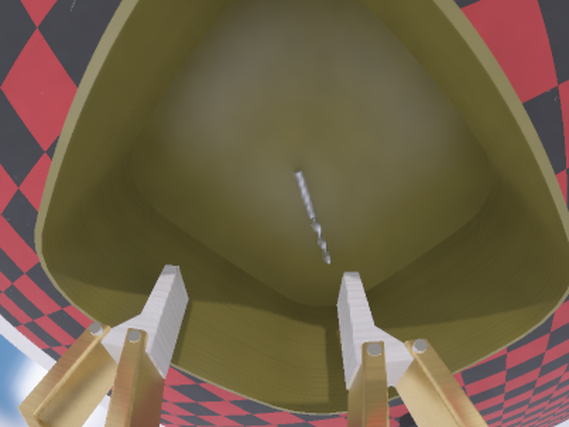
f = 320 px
distance the spot at pixel (281, 273) to the bin at (325, 120) - 3.5 inches
the bin at (325, 120) observed depth - 4.7 inches
depth of the spot at pixel (314, 118) - 4.7 inches
the spot at pixel (184, 400) or the spot at pixel (468, 190) in front - the spot at pixel (468, 190)
the spot at pixel (340, 12)-the spot at pixel (281, 273) closer to camera - the spot at pixel (340, 12)
depth of the spot at pixel (242, 311) - 6.1 inches
depth to the spot at pixel (60, 94) - 4.9 inches
direct distance the spot at pixel (242, 311)–the spot at pixel (60, 94) - 5.7 inches
